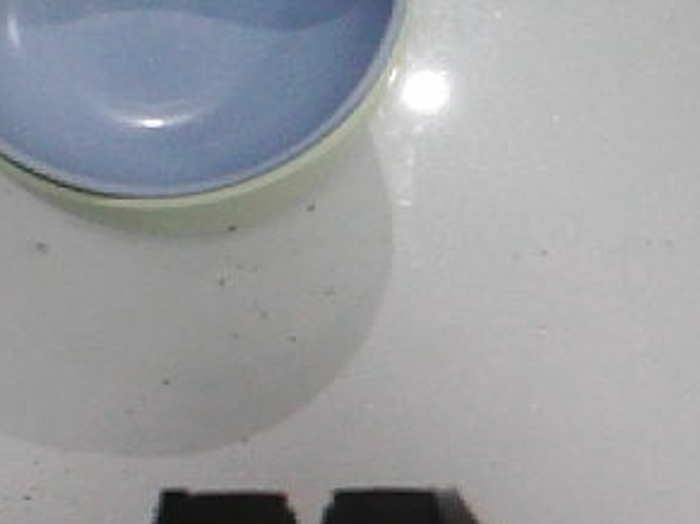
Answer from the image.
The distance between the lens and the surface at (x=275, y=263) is 13.8 inches.
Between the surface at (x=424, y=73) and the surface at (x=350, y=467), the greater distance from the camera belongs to the surface at (x=424, y=73).
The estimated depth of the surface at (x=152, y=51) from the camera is 14.1 inches.
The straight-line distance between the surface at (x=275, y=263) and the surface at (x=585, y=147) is 4.0 inches.
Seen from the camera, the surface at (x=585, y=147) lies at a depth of 14.4 inches.
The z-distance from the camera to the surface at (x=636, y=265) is 13.8 inches.
